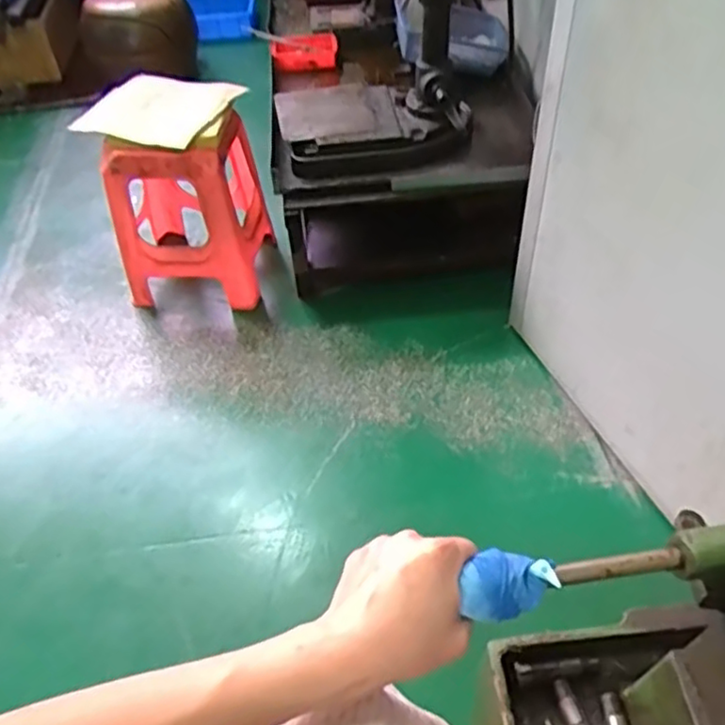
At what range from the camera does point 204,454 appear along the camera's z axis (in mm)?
1618

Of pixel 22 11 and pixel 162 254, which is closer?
pixel 162 254

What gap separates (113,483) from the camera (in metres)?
1.567

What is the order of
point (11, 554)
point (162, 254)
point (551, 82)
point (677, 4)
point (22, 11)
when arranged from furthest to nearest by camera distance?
1. point (22, 11)
2. point (162, 254)
3. point (11, 554)
4. point (551, 82)
5. point (677, 4)

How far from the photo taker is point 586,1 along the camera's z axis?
114.8 cm

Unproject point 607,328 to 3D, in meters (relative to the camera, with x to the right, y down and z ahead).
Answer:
(0.532, -0.075, 1.485)

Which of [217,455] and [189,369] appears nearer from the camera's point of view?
[217,455]

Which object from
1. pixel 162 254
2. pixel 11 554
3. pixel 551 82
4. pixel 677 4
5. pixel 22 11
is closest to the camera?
pixel 677 4

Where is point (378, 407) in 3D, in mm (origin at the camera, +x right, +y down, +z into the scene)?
(38, 111, 1694)

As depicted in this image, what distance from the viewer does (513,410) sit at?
5.453 feet

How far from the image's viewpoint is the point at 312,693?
332mm

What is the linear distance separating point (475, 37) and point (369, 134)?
0.650 m

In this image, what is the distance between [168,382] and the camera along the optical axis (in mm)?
1793

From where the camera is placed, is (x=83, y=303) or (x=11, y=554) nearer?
(x=11, y=554)

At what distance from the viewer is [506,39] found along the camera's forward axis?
80.70 inches

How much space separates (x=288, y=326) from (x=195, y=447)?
0.486m

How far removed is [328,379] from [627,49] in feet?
3.288

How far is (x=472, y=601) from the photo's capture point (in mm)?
384

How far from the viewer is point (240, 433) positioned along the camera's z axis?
165.3cm

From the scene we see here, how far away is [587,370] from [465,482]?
385 millimetres

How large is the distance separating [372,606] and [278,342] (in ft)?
5.091

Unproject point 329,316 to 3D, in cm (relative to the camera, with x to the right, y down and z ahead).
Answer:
(-9.4, -12.8, 192.2)

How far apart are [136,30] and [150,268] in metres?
1.196
